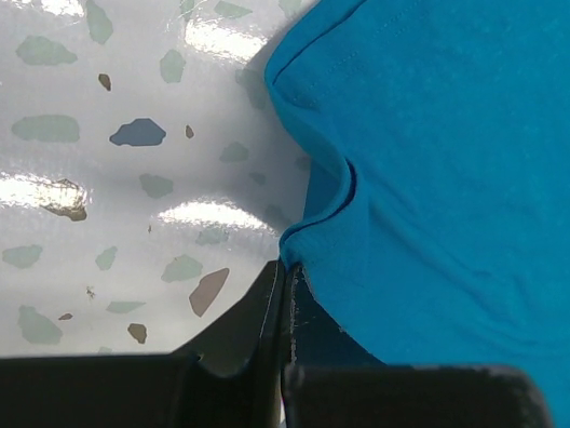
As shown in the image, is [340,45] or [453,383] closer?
[453,383]

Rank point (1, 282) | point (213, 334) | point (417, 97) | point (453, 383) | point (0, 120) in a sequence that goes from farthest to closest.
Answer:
point (417, 97) > point (1, 282) > point (0, 120) > point (213, 334) > point (453, 383)

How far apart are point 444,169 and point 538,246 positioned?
103 mm

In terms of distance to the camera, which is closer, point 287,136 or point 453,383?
point 453,383

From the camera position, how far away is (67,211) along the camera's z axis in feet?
0.549

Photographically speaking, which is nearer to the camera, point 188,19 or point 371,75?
point 188,19

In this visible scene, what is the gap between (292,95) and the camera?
0.174m

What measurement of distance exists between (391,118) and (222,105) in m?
0.078

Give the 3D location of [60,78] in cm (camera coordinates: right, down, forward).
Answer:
(-7.8, -4.7, 14.9)

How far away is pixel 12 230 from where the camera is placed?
0.539 ft

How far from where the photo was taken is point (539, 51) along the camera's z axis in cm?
20.4

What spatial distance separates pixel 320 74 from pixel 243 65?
32 mm

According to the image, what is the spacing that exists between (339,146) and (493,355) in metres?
0.211

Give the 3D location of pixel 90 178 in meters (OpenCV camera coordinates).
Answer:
(-0.075, -0.014, 0.165)

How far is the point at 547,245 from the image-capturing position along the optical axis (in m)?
0.265

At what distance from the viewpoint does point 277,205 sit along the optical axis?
195 millimetres

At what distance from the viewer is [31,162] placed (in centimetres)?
15.7

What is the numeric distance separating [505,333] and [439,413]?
11.77 inches

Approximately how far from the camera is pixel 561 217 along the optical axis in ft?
0.848

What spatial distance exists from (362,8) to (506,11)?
78 millimetres

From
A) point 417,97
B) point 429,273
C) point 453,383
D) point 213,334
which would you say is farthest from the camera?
point 429,273

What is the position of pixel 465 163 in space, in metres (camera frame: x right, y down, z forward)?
(0.096, -0.027, 0.217)

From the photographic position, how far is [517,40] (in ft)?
0.648
